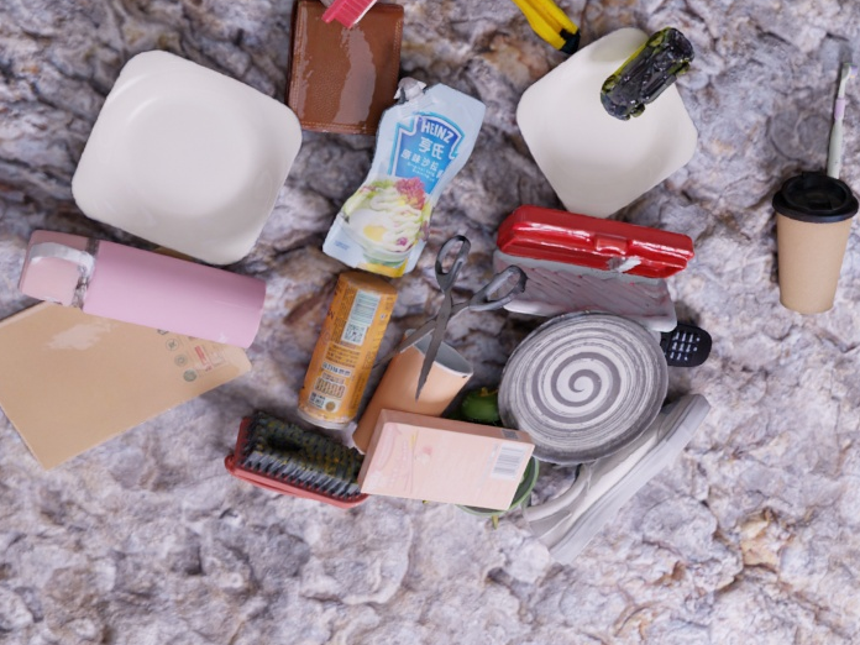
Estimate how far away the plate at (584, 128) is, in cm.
113.9
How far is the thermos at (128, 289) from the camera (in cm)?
99.1
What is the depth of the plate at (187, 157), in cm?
100.2
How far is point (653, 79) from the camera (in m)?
1.09
